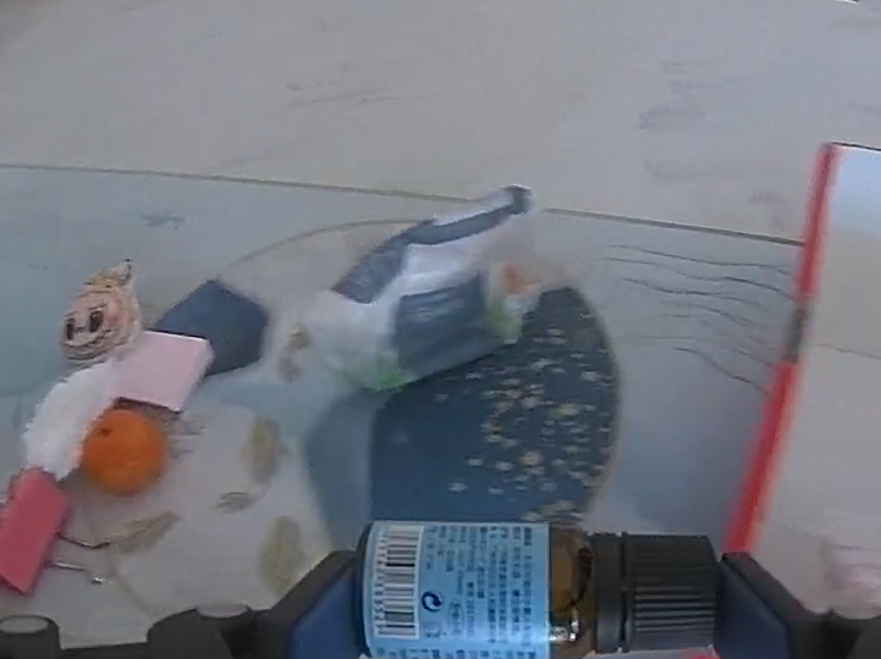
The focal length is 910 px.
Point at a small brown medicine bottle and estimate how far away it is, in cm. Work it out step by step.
Pixel: (444, 591)
Edge pixels: (360, 592), (714, 596)
Span in pixels = √((714 - 360)² + (596 - 592)²) = 354 px
Physical span ≈ 5.1 cm
Depth = focal length × physical span / span in pixels = 910 × 5.1 / 354 = 13.1 cm
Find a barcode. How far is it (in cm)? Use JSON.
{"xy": [396, 552], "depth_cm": 13.0}
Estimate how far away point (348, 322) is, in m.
0.36
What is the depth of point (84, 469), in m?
0.36
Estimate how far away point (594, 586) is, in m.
0.13
